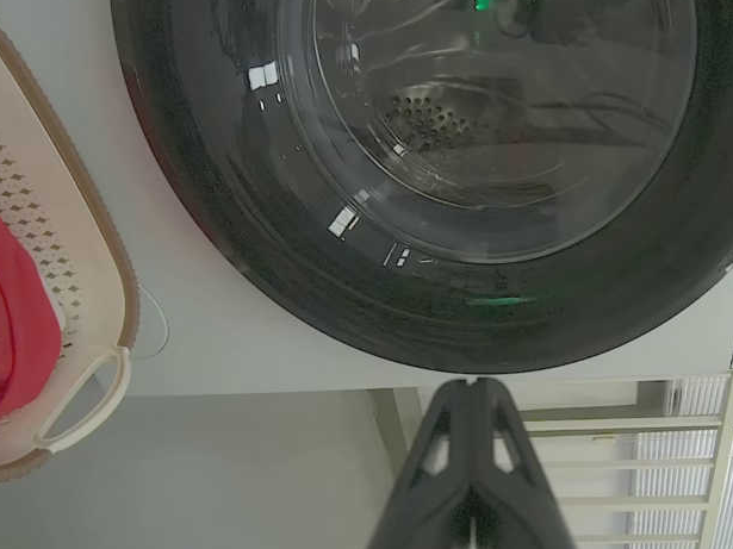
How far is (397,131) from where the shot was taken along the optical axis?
0.513m

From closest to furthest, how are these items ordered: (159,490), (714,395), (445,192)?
(445,192), (159,490), (714,395)

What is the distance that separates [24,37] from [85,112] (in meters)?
0.063

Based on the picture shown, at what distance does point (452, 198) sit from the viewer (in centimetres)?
51.9

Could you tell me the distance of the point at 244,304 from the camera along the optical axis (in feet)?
1.952

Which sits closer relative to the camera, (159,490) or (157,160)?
(157,160)

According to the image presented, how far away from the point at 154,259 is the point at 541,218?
1.168 ft

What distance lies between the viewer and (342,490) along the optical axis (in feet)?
4.761

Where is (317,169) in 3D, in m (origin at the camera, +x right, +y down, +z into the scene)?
(-0.037, -0.085, 0.513)

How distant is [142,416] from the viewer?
0.798 metres

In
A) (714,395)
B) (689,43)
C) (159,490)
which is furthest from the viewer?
(714,395)

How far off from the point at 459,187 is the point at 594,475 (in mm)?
1845

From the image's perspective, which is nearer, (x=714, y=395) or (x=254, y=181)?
(x=254, y=181)

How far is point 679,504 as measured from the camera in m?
1.826

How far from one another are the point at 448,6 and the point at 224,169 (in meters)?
0.212

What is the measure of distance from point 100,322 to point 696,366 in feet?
1.842

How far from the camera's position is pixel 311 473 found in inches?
50.44

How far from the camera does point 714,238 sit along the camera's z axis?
41.1cm

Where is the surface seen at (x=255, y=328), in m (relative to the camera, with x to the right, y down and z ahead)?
(-0.105, 0.056, 0.608)

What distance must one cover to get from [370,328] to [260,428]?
0.651 meters

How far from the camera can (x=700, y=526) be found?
1.908 metres

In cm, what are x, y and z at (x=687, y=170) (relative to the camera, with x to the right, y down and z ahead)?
(24.2, -8.1, 41.2)

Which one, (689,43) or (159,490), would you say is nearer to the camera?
(689,43)
